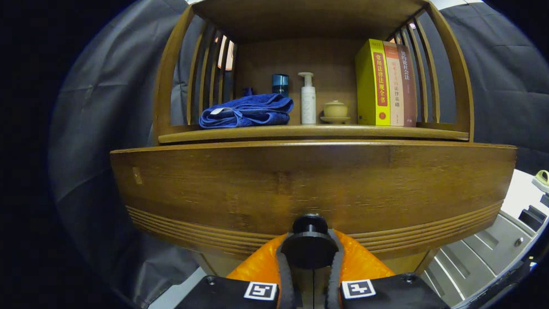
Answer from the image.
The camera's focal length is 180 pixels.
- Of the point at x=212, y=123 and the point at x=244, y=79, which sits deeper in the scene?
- The point at x=244, y=79.
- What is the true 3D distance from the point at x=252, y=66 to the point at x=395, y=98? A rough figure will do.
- 54 cm.
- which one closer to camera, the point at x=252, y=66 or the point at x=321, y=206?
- The point at x=321, y=206.
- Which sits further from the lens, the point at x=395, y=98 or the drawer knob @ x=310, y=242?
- The point at x=395, y=98.
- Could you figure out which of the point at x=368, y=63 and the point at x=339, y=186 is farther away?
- The point at x=368, y=63.
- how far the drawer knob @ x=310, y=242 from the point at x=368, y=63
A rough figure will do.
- 53 cm.
